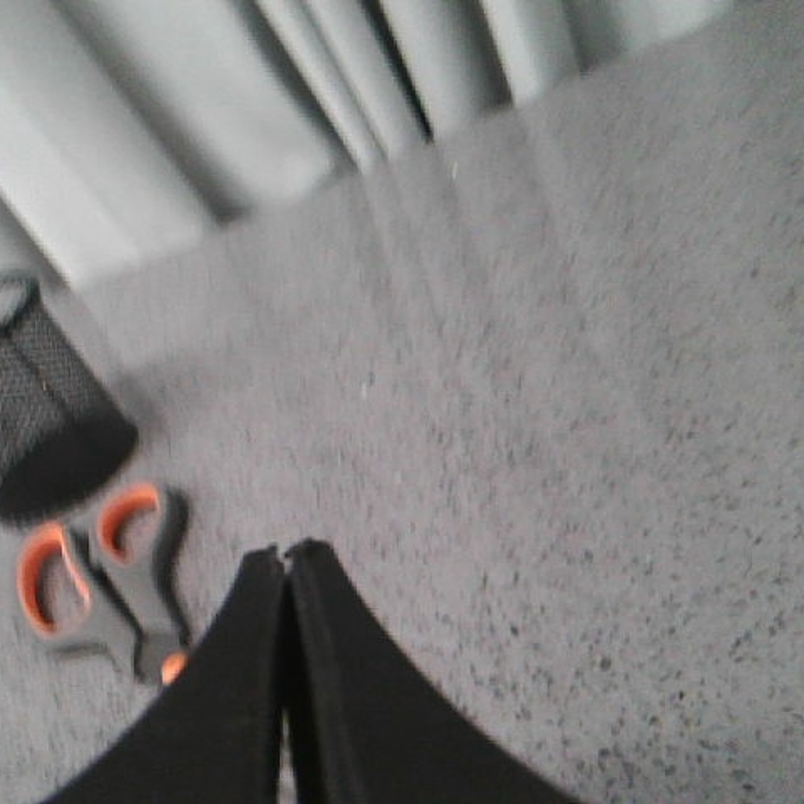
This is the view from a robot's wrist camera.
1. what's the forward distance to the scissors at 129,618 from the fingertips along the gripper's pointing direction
Something like 0.160 m.
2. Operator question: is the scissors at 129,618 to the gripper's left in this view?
yep
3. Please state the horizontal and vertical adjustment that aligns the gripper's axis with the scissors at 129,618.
Shift 0.059 m left and 0.119 m down.
